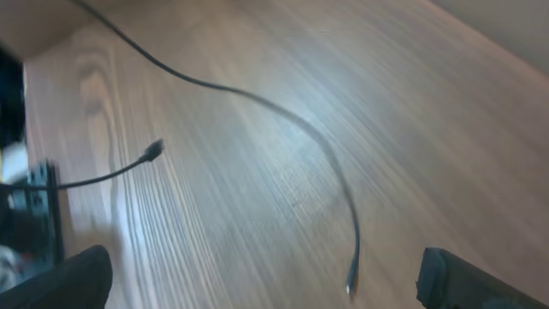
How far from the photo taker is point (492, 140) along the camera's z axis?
0.420m

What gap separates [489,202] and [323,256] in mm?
207

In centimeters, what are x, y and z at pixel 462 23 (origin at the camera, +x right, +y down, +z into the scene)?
(30.0, -20.9, 51.5)

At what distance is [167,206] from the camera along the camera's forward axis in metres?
0.502

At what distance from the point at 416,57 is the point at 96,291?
0.535m

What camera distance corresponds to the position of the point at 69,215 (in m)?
0.544

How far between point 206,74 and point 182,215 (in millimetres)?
273

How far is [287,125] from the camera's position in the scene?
0.513m

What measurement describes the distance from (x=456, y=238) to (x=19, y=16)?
0.988m

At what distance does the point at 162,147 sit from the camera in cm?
55.9

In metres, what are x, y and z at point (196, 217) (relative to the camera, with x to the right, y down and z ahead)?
(-0.115, 0.093, 0.480)

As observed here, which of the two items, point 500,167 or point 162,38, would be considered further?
point 162,38

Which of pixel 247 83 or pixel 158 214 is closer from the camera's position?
pixel 158 214

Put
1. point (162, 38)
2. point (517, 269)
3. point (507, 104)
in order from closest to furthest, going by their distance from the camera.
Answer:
1. point (517, 269)
2. point (507, 104)
3. point (162, 38)

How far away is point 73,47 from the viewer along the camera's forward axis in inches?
30.69

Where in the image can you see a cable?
[335, 159]

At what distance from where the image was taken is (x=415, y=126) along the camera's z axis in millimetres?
456

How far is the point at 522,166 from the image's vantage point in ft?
1.301
